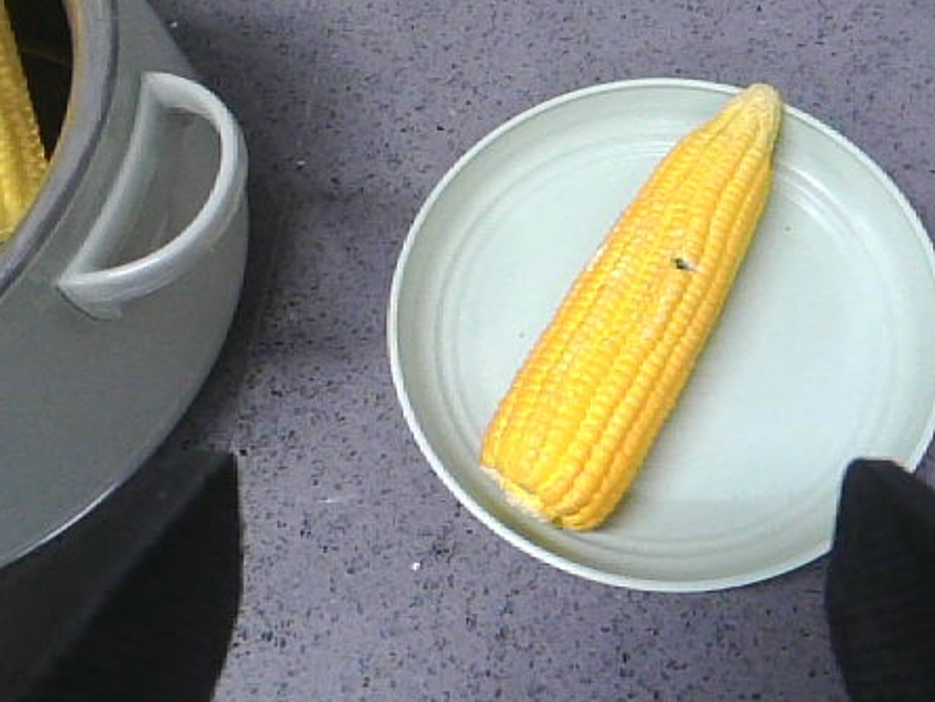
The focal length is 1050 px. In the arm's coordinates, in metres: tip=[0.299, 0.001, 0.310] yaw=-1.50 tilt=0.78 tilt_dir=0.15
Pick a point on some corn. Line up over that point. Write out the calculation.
Corn: at (572, 431)
Where the gripper would land: (590, 662)
Error right in the picture ~ -0.003 m
Error up in the picture ~ 0.064 m
Picture right, in the arm's axes = (cos(yaw), sin(yaw)) = (cos(-1.50), sin(-1.50)) = (0.071, -0.997)
Picture up, in the arm's axes = (-sin(yaw), cos(yaw)) = (0.997, 0.071)
Move = error right * picture right + error up * picture up = -0.003 * (0.071, -0.997) + 0.064 * (0.997, 0.071) = (0.064, 0.008) m
Goal = tip + move = (0.299, 0.001) + (0.064, 0.008) = (0.363, 0.009) m
Distance to move = sqrt(0.064**2 + 0.008**2) = 0.064 m
Lined up before the move (within 0.02 m)? 0.064 >= 0.02, so no
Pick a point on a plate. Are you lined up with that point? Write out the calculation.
Plate: at (824, 366)
Where the gripper would land: (590, 662)
Error right in the picture ~ 0.084 m
Error up in the picture ~ 0.098 m
Picture right, in the arm's axes = (cos(yaw), sin(yaw)) = (cos(-1.50), sin(-1.50)) = (0.071, -0.997)
Picture up, in the arm's axes = (-sin(yaw), cos(yaw)) = (0.997, 0.071)
Move = error right * picture right + error up * picture up = 0.084 * (0.071, -0.997) + 0.098 * (0.997, 0.071) = (0.104, -0.077) m
Goal = tip + move = (0.299, 0.001) + (0.104, -0.077) = (0.403, -0.076) m
Distance to move = sqrt(0.104**2 + (-0.077)**2) = 0.129 m
Lined up (within 0.02 m)? 0.129 >= 0.02, so no
